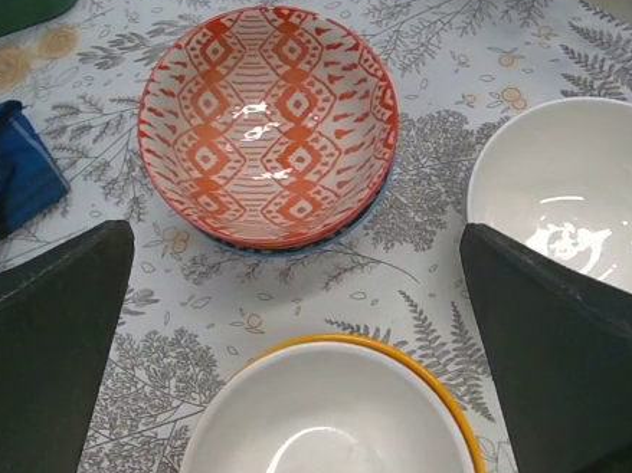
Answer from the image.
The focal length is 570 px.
Measure the width of the red-white patterned bowl near x=269, y=111 from the image. Round it. Tell me briefly.
Answer:
12 cm, roughly.
How far apart are the white bowl near x=589, y=180 and the red-white patterned bowl near x=269, y=111 in real space, point to point? Round it. Tell me briefly.
Answer:
The distance is about 17 cm.
Camera-to-red-white patterned bowl near x=269, y=111 range? Round it. Tell me briefly.
Answer:
The red-white patterned bowl near x=269, y=111 sits about 30 cm away.
